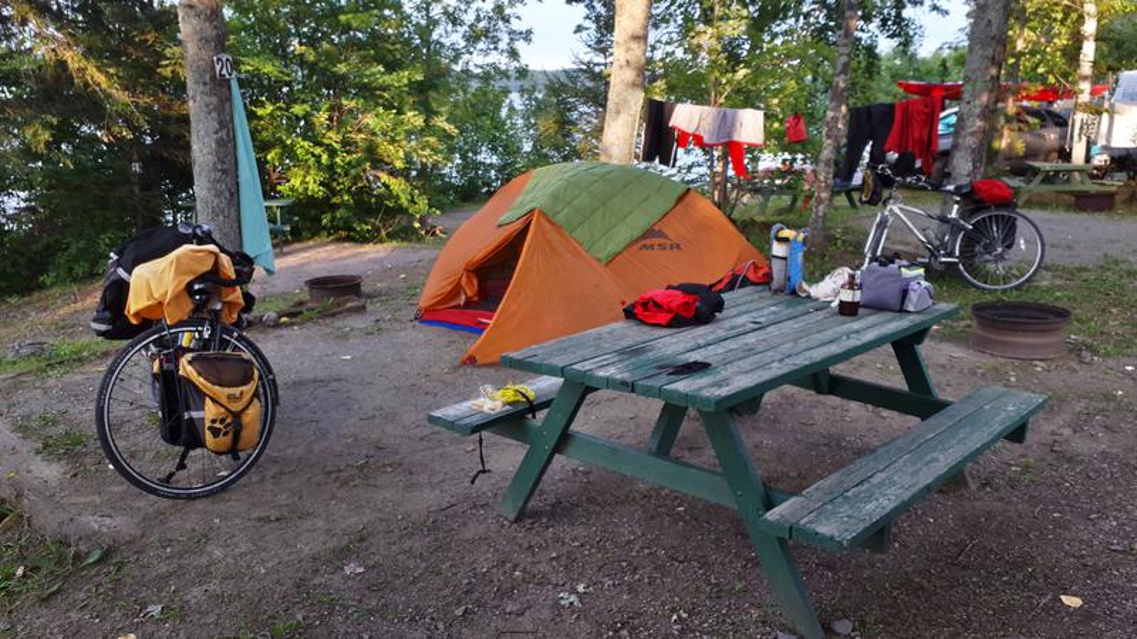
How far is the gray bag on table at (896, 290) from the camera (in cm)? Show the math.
Opposite edges: (860, 287), (933, 287)
True span ≈ 30.9 cm
Span in pixels = 933 − 860 = 73 px
Focal length ≈ 800 px
Depth = focal length × true span / span in pixels = 800 × 30.9 / 73 = 338.6 cm
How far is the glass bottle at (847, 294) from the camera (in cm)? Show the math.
Opposite edges: (851, 272), (847, 316)
True span ≈ 18.7 cm
Span in pixels = √((851 − 847)² + (316 − 272)²) = 44 px
Depth = focal length × true span / span in pixels = 800 × 18.7 / 44 = 340.0 cm
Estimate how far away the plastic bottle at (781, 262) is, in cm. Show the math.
Opposite edges: (783, 224), (773, 291)
True span ≈ 31.7 cm
Span in pixels = √((783 − 773)² + (291 − 224)²) = 68 px
Depth = focal length × true span / span in pixels = 800 × 31.7 / 68 = 372.9 cm
